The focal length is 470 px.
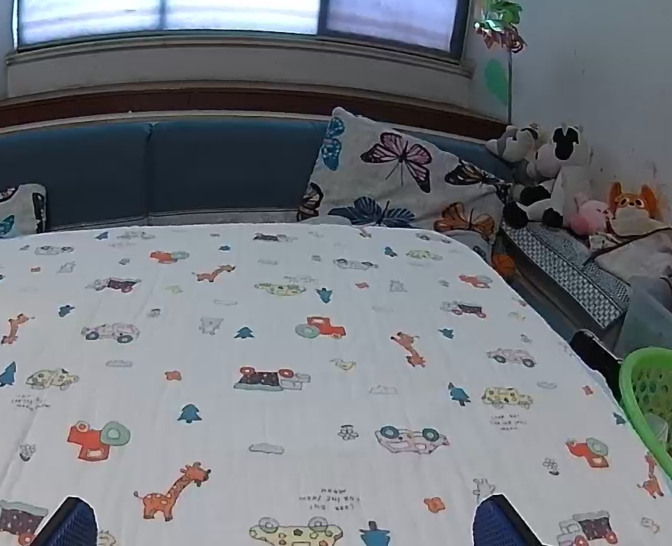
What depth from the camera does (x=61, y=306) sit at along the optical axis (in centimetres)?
39.8

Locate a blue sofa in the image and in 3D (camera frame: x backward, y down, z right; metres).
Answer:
(146, 170), at (-1.231, -0.307, -0.518)

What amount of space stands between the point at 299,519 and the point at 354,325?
0.718ft

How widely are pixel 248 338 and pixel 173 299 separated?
0.098m

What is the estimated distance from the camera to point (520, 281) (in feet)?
4.489

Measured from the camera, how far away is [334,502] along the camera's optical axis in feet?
0.822

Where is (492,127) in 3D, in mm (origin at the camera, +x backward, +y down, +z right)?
(-1739, -593, 621)

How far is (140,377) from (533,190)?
4.479 feet

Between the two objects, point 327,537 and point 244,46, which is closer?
point 327,537

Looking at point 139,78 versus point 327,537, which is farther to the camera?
point 139,78

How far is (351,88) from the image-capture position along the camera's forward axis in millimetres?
1905

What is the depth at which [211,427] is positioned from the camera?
29.1 centimetres

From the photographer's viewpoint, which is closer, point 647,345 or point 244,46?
point 647,345

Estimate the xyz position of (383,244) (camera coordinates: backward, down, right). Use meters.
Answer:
(-0.631, -0.039, 0.064)

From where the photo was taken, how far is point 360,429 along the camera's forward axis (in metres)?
0.309

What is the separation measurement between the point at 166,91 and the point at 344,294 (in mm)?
1282

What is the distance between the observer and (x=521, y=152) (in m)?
1.435

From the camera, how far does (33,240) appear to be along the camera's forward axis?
52.8cm
